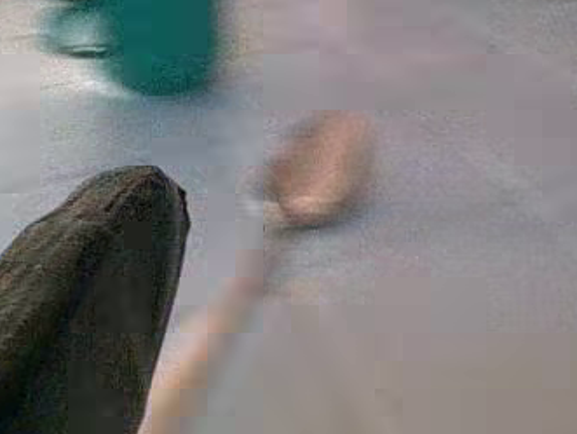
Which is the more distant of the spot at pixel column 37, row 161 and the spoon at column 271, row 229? The spot at pixel column 37, row 161
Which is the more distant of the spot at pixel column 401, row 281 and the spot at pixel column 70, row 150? The spot at pixel column 70, row 150
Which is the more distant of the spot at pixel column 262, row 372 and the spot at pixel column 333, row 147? The spot at pixel column 333, row 147
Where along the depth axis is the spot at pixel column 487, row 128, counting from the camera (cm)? 33.7 cm
